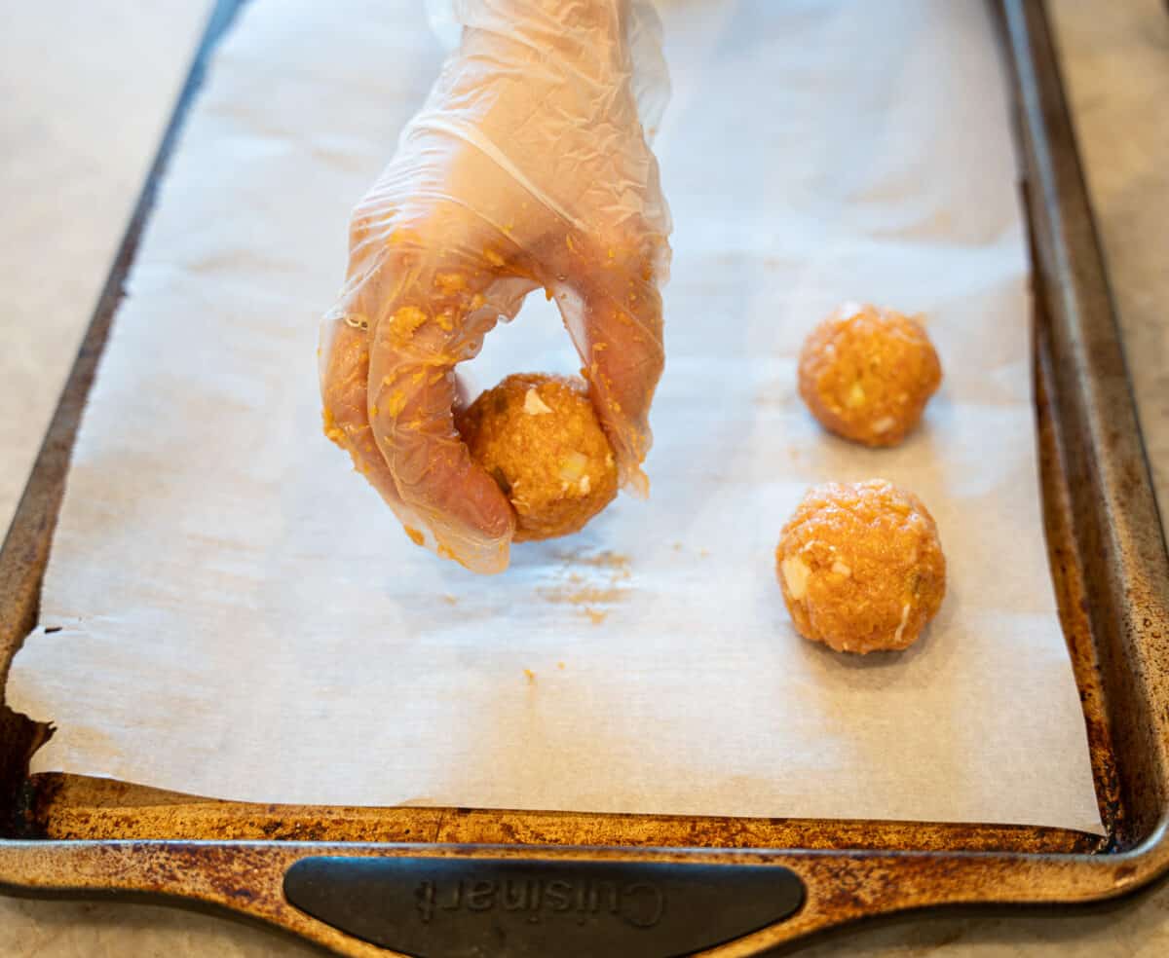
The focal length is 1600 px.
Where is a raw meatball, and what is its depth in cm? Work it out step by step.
Pixel: (861, 566)
Opposite edges: (838, 484), (883, 647)
Apparent size = sqrt((883 - 838)**2 + (647 - 484)**2) = 169 px
Actual size ~ 4.1 cm
Distance from the camera = focal length * actual size / apparent size = 1600 * 4.1 / 169 = 38.8 cm
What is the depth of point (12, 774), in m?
0.377
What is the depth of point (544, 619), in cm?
40.4
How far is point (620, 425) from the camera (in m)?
0.389
